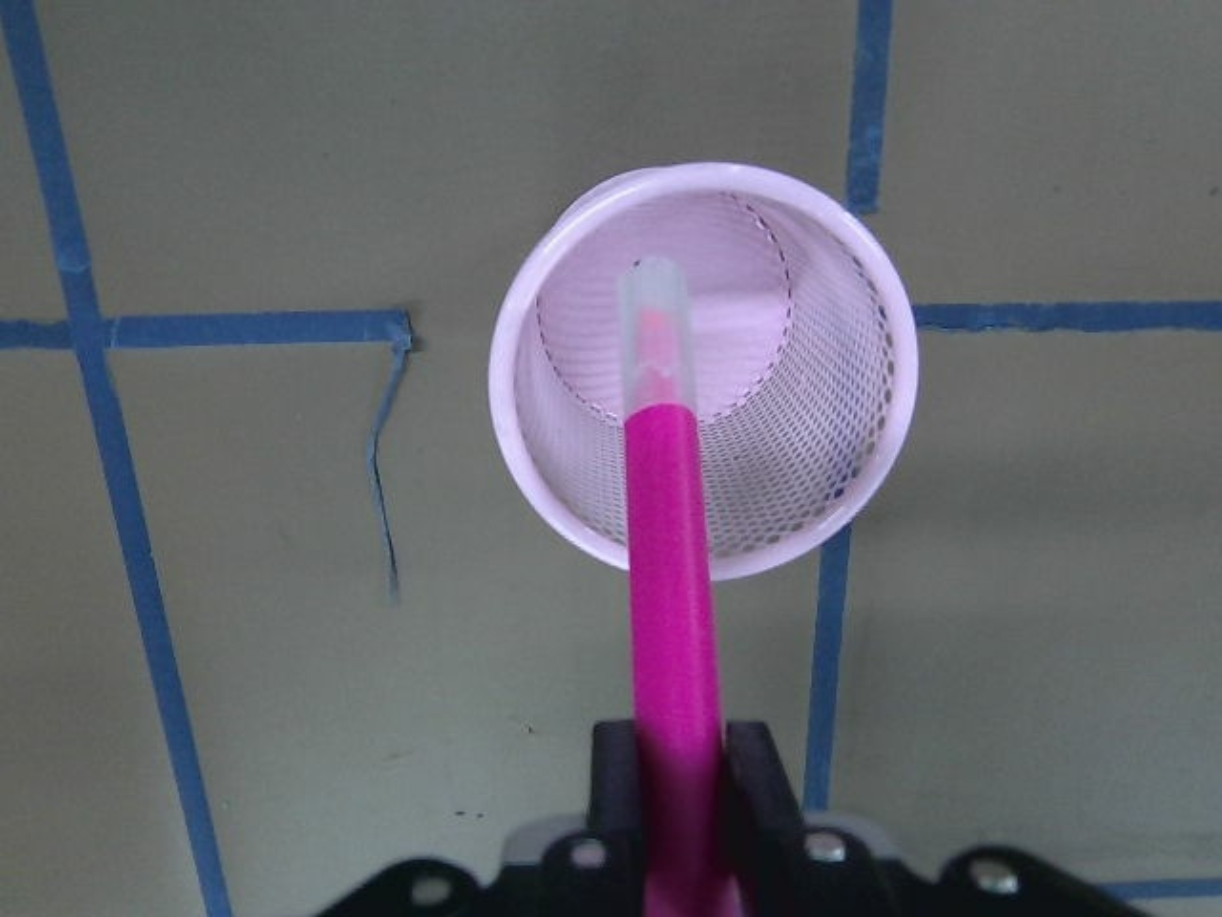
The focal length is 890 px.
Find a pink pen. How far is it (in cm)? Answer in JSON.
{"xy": [690, 883], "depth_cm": 13.9}
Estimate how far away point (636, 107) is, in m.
0.258
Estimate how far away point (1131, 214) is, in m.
0.274
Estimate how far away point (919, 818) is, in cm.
35.4
